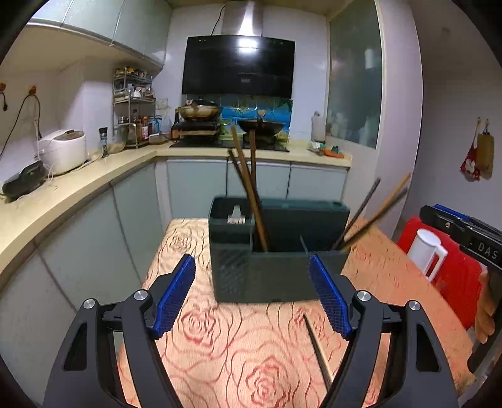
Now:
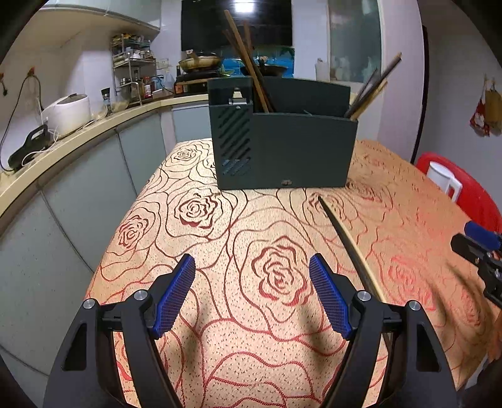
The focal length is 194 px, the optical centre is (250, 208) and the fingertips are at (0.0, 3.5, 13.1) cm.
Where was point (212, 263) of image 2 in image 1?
[215, 378]
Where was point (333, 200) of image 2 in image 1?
[316, 315]
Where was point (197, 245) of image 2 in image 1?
[202, 362]
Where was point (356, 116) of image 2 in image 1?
[349, 247]
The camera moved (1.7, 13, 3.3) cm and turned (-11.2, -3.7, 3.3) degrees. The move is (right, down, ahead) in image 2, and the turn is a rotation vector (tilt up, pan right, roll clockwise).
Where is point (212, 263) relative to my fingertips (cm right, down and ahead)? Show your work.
Same point in image 1: (215, 378)
Lens distortion: too large to triangulate
Depth by eye ≈ 18.4 cm
Right of the camera ≈ -3.8 cm
Down from the camera ≈ 5.5 cm
From the fingertips = (right, down, depth) - fingertips = (-3.8, 5.5, 18.4) - (0.0, 3.5, 13.1) = (-3.8, 2.0, 5.3) cm
Between the fingers? no
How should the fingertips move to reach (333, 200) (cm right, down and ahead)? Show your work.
Same point in image 1: (316, 315)
Lens distortion: too large to triangulate
Depth by eye ≈ 26.8 cm
Right of the camera ≈ 12.3 cm
Down from the camera ≈ -1.3 cm
From the fingertips = (right, down, depth) - fingertips = (12.3, -1.3, 26.8) - (0.0, 3.5, 13.1) = (12.3, -4.8, 13.7) cm
Between the fingers? no
